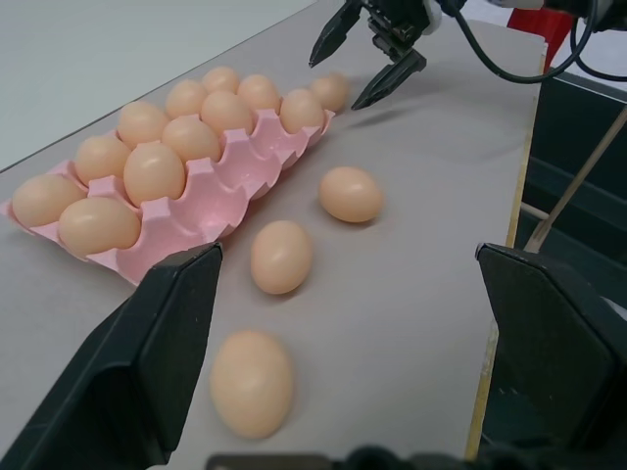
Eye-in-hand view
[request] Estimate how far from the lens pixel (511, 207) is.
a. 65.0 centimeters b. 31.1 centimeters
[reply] b
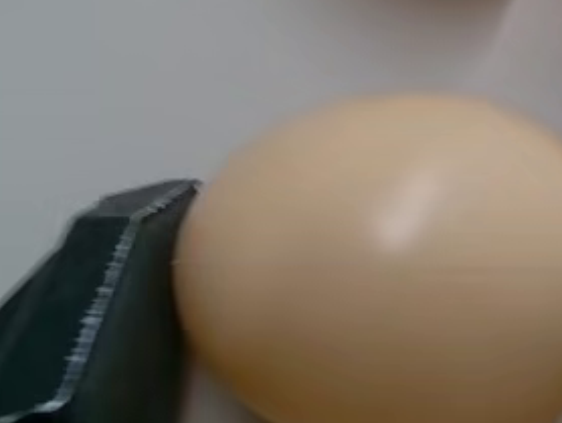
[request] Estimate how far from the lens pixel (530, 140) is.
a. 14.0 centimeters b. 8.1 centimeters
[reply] b
